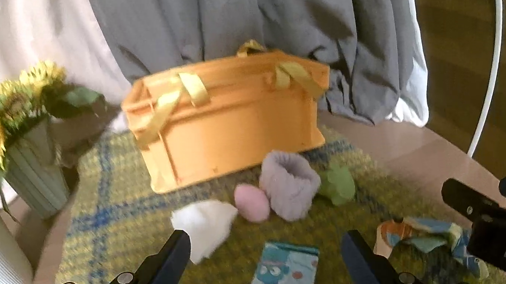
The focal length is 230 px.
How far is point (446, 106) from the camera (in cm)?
38.2
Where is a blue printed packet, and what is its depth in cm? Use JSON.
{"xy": [283, 281], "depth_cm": 17.4}
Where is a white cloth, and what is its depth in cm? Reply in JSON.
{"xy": [205, 223], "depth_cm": 24.0}
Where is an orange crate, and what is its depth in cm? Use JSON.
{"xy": [231, 127], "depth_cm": 30.3}
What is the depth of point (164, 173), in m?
0.295
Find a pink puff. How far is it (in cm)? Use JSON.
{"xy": [252, 202], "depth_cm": 25.2}
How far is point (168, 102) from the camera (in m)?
0.229
